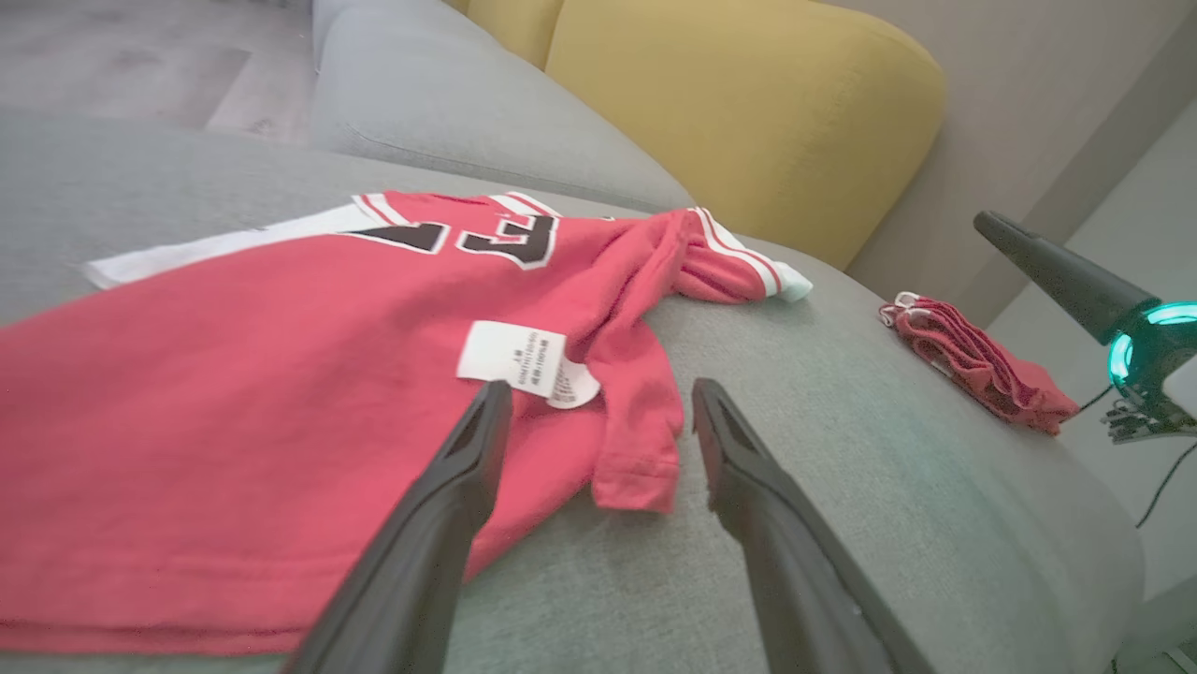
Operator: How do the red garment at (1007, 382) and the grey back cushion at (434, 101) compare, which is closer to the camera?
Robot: The red garment.
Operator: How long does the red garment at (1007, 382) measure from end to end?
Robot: Approximately 17.7 centimetres.
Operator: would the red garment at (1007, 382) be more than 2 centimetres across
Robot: Yes.
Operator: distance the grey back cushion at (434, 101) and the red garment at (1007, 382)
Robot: Approximately 69.7 centimetres.
